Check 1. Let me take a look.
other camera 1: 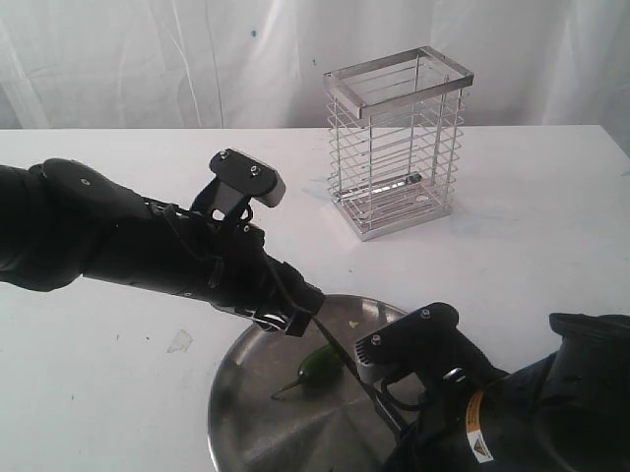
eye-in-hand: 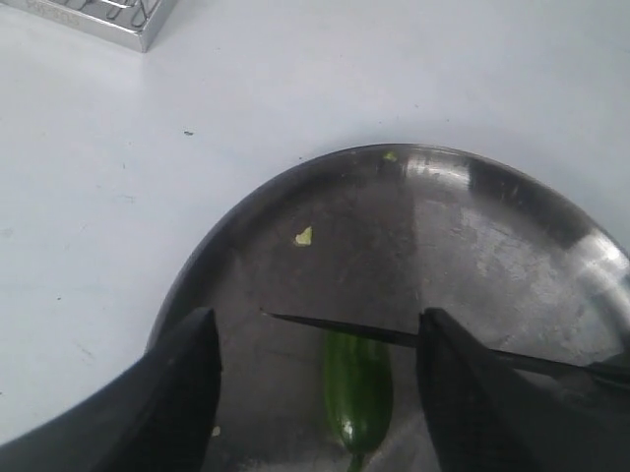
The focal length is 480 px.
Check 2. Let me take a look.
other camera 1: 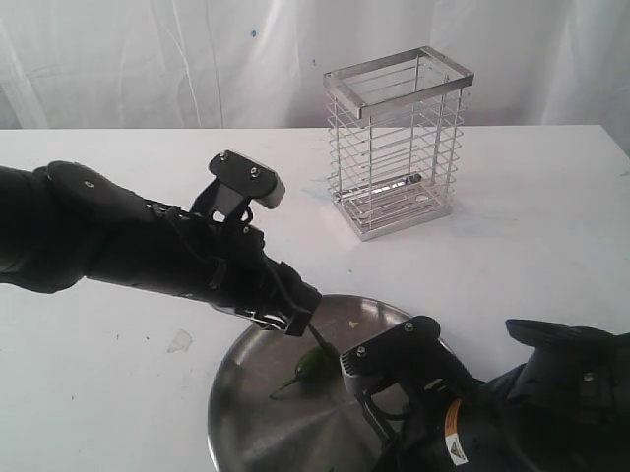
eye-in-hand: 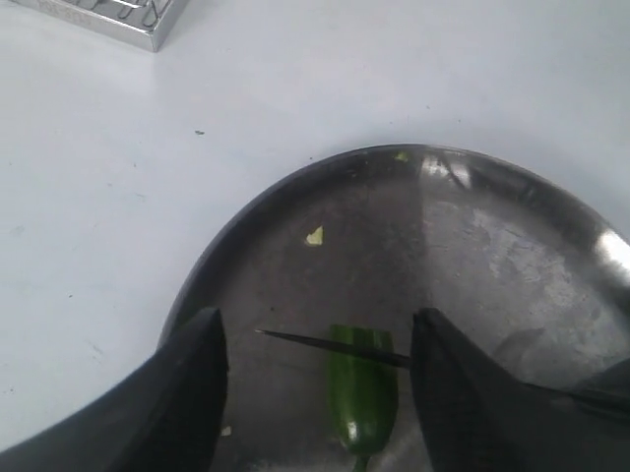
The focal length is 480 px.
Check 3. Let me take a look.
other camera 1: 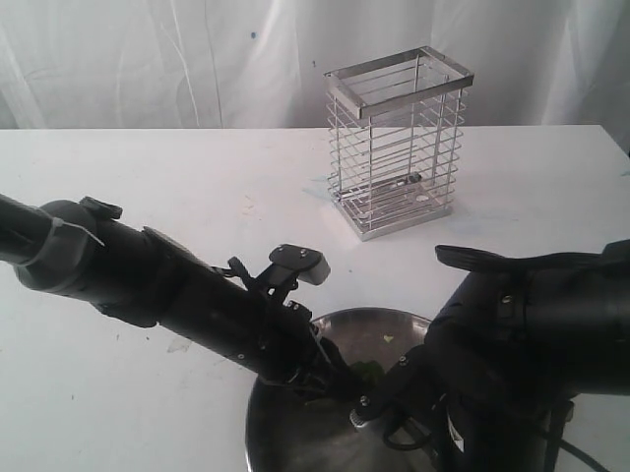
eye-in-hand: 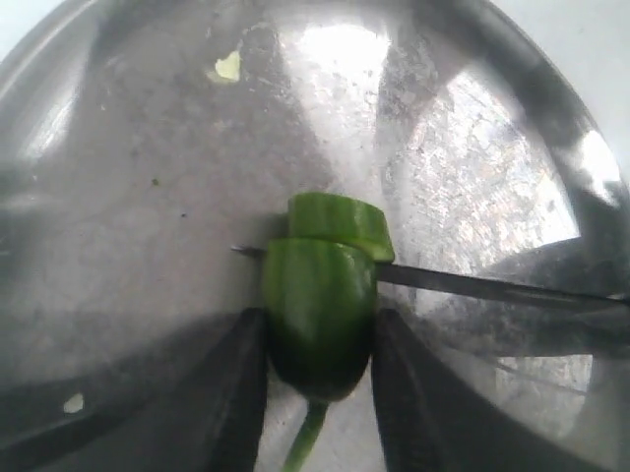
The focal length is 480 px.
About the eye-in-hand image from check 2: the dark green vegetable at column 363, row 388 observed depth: 20.1 cm.
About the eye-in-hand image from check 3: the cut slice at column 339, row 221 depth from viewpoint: 11.7 cm.
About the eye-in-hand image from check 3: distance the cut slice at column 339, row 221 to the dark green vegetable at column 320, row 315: 2.3 cm.
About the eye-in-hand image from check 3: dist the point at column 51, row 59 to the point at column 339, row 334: 9.3 cm.
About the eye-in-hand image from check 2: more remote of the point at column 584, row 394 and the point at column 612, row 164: The point at column 612, row 164.
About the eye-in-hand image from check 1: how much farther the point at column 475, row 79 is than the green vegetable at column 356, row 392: 12.1 cm.
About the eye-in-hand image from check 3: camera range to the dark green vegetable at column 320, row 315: 10.8 cm.
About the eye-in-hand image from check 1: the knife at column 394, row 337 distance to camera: 23.7 cm.
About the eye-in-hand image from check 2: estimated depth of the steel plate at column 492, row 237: 26.3 cm.
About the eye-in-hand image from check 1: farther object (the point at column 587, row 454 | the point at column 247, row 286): The point at column 247, row 286.
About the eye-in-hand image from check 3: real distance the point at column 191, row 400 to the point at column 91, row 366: 4.0 cm.
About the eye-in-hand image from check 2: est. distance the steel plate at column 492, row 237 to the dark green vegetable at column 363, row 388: 11.5 cm.
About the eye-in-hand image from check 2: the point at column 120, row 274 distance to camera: 22.8 cm.
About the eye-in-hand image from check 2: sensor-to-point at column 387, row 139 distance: 28.1 cm.
